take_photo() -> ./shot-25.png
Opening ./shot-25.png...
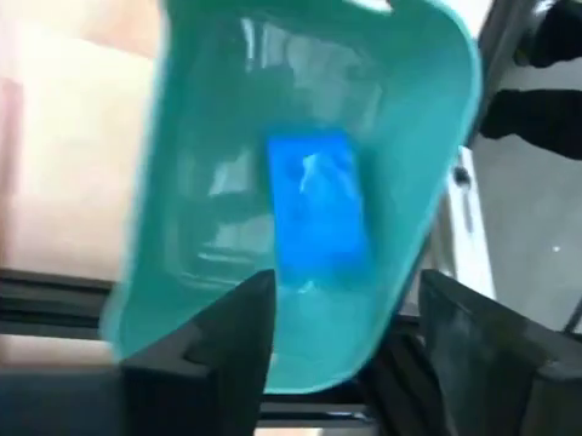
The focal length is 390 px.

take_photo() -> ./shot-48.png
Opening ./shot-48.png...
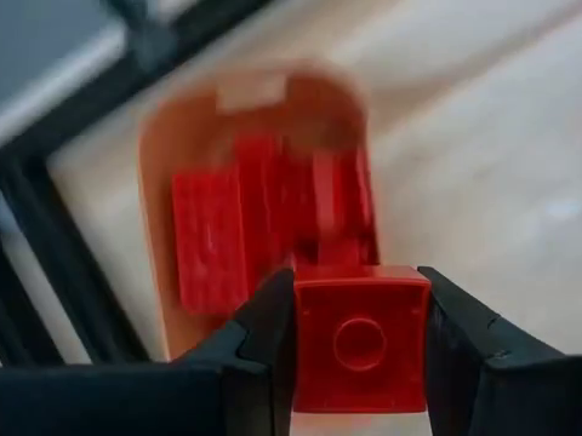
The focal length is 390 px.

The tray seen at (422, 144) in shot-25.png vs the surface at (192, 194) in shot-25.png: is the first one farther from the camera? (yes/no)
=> No
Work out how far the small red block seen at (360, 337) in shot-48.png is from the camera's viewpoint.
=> 83 millimeters
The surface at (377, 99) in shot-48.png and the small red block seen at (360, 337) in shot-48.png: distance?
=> 166 millimeters
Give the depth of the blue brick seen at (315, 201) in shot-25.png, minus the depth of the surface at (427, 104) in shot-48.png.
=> -51 millimeters
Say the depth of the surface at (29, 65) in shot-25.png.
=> 160 millimeters
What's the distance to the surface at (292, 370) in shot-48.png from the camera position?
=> 82 millimeters
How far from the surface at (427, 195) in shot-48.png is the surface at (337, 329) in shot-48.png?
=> 150 millimeters
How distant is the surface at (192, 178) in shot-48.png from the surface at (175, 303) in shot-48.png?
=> 59 millimeters
